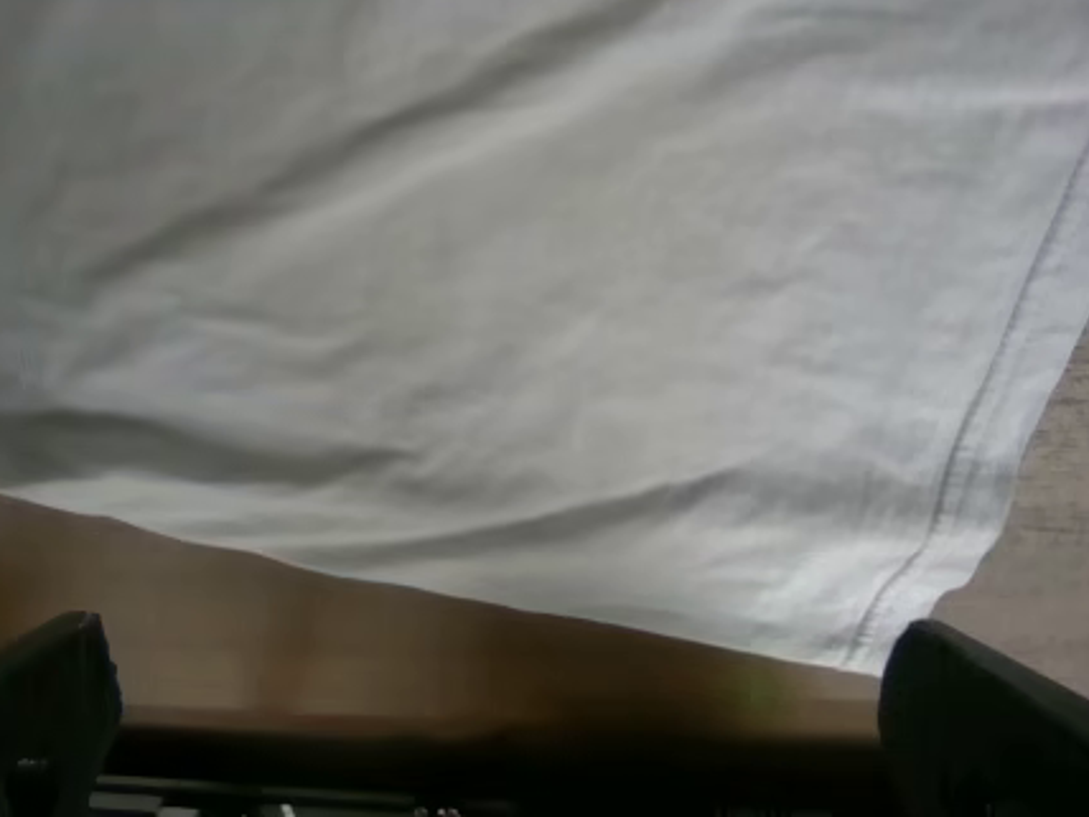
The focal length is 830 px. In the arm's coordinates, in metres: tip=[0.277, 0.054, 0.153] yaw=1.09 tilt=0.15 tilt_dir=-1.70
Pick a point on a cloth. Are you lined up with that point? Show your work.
Cloth: at (497, 253)
Where the gripper would land: (584, 217)
Error right in the picture ≈ -0.026 m
Error up in the picture ≈ -0.013 m
Picture right, in the arm's axes = (cos(yaw), sin(yaw)) = (cos(1.09), sin(1.09)) = (0.462, 0.887)
Picture up, in the arm's axes = (-sin(yaw), cos(yaw)) = (-0.887, 0.462)
Move = error right * picture right + error up * picture up = -0.026 * (0.462, 0.887) + (-0.013) * (-0.887, 0.462) = (0.000, -0.029) m
New position = tip + move = (0.277, 0.054) + (0.000, -0.029) = (0.277, 0.025) m
Distance to move = sqrt(0.000^2 + (-0.029)^2) = 0.029 m
Lined up (within 0.02 m)? 0.029 >= 0.02, so no
